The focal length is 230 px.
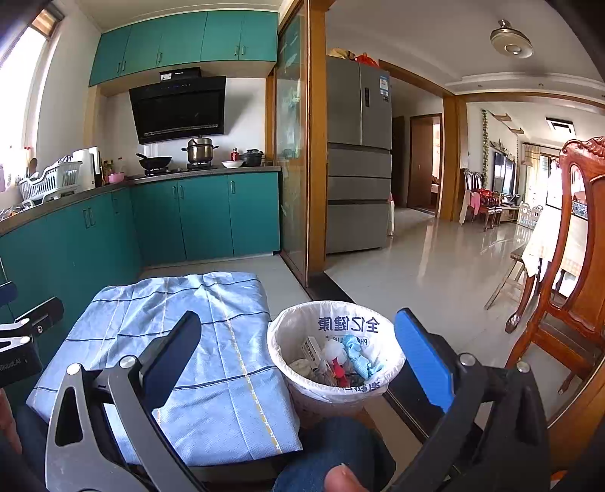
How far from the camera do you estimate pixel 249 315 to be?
496 millimetres

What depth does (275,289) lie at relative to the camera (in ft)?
5.173

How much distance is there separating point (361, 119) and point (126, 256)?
7.264 ft

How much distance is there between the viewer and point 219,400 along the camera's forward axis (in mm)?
280

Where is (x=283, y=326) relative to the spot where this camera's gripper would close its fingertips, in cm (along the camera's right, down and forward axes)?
(-3.7, 13.6, 34.9)

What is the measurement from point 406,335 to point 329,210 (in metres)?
1.898

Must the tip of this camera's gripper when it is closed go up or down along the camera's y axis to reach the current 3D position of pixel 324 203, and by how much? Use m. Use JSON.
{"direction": "up", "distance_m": 0.340}

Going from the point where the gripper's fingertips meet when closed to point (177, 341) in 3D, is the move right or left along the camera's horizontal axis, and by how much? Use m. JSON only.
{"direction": "left", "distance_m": 0.051}

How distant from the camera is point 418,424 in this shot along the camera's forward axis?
1.862 feet

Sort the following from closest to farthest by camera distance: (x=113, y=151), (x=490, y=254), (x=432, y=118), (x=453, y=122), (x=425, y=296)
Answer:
(x=425, y=296) < (x=113, y=151) < (x=490, y=254) < (x=453, y=122) < (x=432, y=118)

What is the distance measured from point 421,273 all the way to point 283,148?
1.580 meters

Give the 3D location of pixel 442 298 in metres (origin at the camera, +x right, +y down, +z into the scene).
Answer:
(1.032, 0.382, 1.426)

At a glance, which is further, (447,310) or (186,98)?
(186,98)

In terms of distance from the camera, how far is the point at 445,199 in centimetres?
366.9

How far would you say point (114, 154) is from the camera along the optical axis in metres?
1.671

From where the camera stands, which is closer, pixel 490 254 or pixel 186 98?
pixel 186 98

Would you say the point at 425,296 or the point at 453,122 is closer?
the point at 425,296

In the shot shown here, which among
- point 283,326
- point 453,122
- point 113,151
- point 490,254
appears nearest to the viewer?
point 283,326

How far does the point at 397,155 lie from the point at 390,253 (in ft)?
10.211

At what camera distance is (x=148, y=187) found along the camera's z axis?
1546mm

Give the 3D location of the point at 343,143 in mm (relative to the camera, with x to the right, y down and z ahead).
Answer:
(369, -865, 1820)

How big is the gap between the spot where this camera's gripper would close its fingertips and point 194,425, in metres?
0.280

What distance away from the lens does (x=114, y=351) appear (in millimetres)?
322

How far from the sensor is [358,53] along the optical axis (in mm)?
2203

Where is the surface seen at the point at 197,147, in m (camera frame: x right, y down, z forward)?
(-0.888, -0.854, 1.767)

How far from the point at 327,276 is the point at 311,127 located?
1054 mm

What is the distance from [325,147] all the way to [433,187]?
438.8cm
